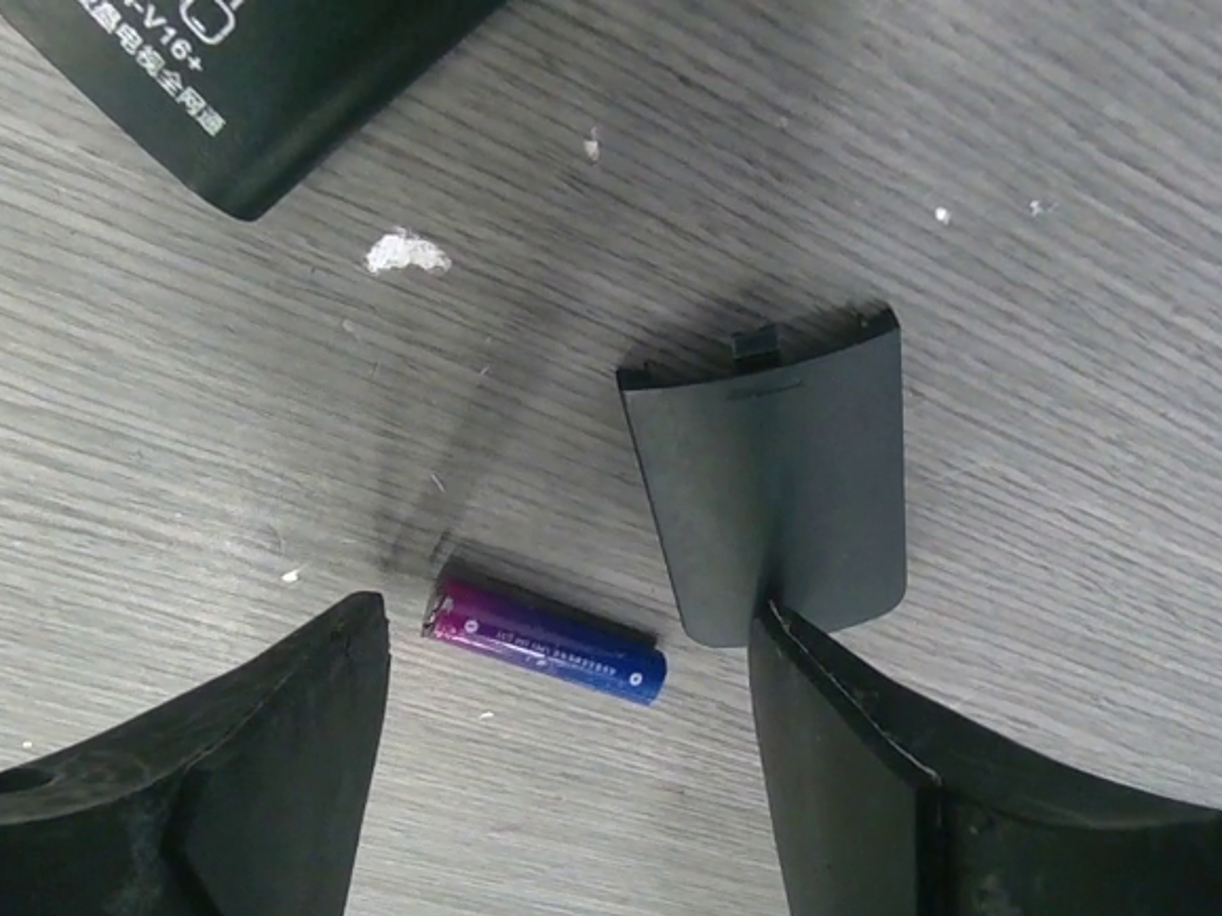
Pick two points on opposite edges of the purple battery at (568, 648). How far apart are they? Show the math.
Actual size ~ 4.5 cm
Edge pixels: (430, 603), (662, 680)
Apparent size = sqrt((662 - 430)**2 + (680 - 603)**2) = 244 px
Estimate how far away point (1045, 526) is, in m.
0.151
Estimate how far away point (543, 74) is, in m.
0.102
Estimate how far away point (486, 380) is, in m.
0.129
